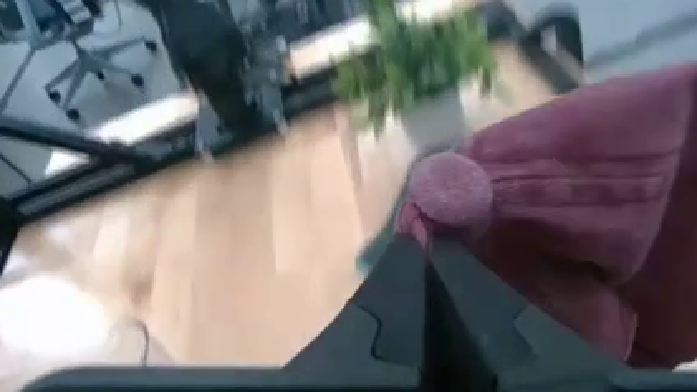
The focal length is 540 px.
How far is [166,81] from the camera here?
114.62 inches

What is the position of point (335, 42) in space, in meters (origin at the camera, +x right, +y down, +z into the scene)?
(-0.020, -0.234, 0.807)

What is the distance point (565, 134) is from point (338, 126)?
545 mm

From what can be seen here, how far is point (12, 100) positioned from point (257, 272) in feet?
11.794

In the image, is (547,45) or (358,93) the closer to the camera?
(358,93)

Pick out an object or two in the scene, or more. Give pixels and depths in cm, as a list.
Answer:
- hat (633, 222): 12.6 cm

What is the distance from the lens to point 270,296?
1.693ft

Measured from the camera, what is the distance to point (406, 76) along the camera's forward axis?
0.495m

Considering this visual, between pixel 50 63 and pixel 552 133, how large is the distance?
4039 mm

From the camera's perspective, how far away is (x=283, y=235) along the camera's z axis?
566mm

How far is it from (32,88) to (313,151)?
3489 millimetres

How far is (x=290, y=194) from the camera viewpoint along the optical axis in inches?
23.94

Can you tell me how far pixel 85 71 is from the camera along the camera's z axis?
3.199 m

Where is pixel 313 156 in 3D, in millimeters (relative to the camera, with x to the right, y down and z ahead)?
(-41, -48, 641)

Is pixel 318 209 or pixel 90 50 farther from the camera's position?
pixel 90 50

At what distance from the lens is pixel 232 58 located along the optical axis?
0.642 metres

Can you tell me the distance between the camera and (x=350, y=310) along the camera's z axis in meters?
0.073

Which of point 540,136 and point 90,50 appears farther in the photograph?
point 90,50
